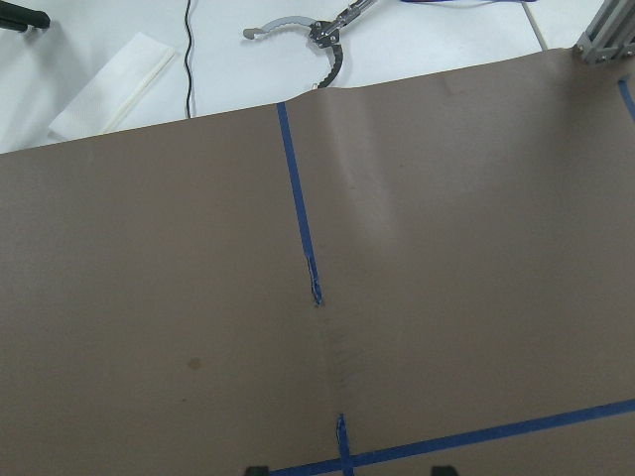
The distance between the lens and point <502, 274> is 18.5 inches.
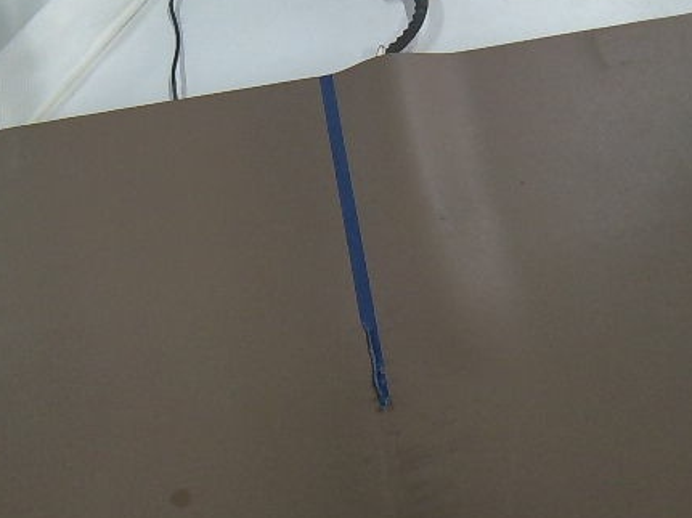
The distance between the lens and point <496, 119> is 21.1 inches.
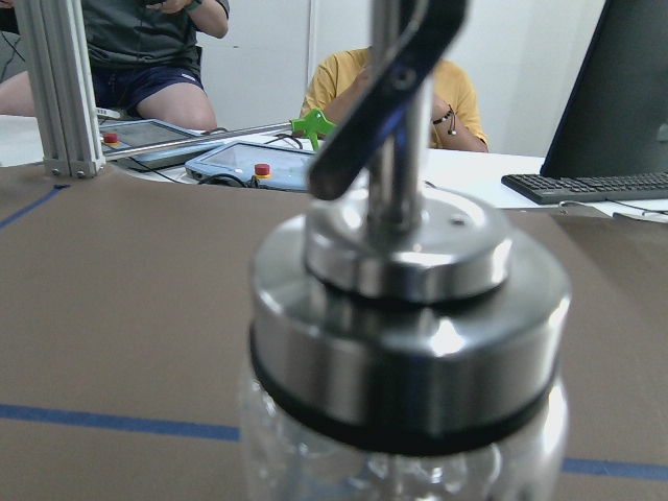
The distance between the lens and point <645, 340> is 15.5 inches.
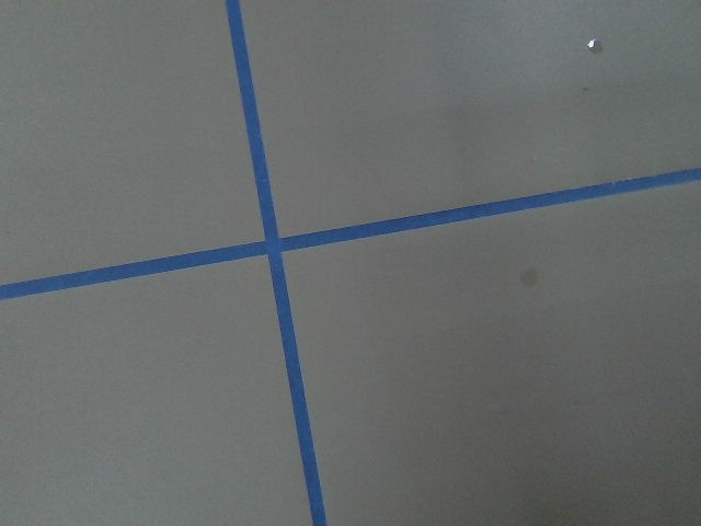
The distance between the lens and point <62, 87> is 14.3 inches.
